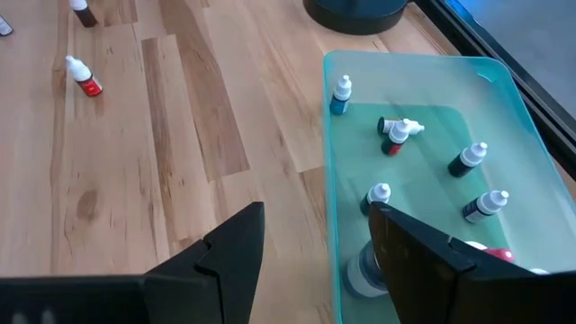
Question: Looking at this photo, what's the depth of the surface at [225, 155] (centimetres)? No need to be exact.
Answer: 30 cm

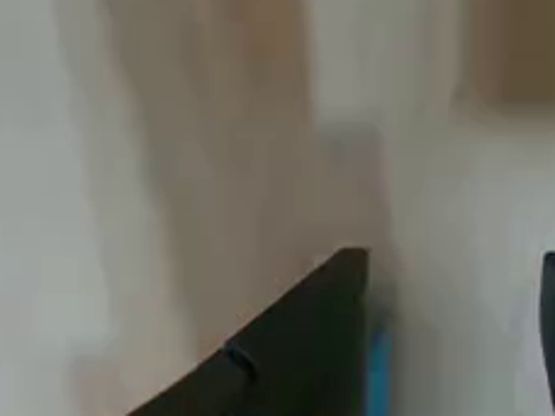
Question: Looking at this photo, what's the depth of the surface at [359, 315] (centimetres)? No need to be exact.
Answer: 9 cm

